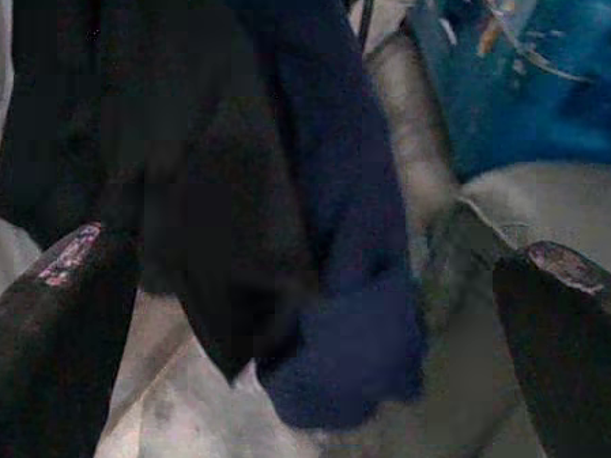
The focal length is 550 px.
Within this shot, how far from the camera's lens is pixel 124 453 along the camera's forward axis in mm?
800

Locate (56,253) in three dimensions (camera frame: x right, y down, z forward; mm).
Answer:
(-37, 4, 80)

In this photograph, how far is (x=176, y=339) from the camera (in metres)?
0.949

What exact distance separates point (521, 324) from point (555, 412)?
14 mm

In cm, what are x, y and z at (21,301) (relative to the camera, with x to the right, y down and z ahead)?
(-3.6, 0.9, 6.8)

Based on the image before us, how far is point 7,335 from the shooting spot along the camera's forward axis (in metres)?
0.063

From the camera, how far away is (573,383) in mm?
81

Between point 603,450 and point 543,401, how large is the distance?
0.013 m

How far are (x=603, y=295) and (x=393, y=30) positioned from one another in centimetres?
100.2

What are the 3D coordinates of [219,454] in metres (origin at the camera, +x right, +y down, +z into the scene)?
(-0.130, 0.343, 0.826)

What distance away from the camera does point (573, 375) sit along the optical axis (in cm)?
8.1

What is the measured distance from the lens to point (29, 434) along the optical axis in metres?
0.059

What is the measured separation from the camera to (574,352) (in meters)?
0.079

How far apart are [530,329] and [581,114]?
533 mm

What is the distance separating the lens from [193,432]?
0.841m

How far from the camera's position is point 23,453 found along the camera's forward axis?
58 mm
